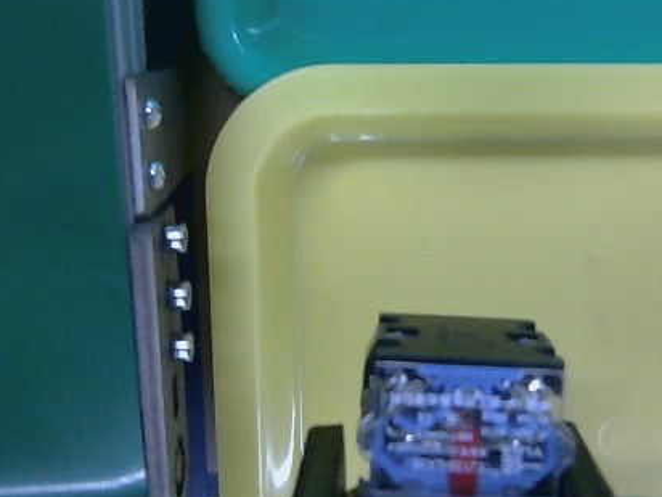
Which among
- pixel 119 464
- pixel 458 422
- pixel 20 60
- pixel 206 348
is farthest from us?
pixel 206 348

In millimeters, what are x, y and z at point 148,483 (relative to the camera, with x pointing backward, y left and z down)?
(-194, 45, 58)

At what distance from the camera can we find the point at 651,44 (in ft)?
0.75

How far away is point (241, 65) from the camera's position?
21.2 centimetres

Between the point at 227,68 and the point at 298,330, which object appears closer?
the point at 227,68

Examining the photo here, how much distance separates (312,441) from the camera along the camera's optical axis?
0.495ft

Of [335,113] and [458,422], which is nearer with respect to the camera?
[458,422]

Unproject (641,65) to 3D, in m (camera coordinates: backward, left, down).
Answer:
(-0.209, -0.090, -0.053)

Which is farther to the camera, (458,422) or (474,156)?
(474,156)

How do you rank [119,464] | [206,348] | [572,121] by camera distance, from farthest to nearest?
1. [206,348]
2. [572,121]
3. [119,464]

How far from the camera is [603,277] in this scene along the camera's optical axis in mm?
253

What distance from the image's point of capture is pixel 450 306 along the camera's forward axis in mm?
255

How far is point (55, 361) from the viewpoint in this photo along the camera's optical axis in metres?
0.19

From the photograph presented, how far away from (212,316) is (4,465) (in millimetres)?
65

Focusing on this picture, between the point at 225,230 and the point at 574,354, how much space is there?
13.0 cm

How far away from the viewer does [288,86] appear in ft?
0.68

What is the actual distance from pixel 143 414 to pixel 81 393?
16 mm

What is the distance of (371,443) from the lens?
13.5 centimetres

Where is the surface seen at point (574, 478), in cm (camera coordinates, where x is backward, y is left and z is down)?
(-13.3, -4.3, 4.1)

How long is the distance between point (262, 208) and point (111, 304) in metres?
0.06

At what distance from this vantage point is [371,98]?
21.0 centimetres

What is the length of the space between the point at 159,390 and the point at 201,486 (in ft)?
0.30

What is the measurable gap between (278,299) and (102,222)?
0.08 m
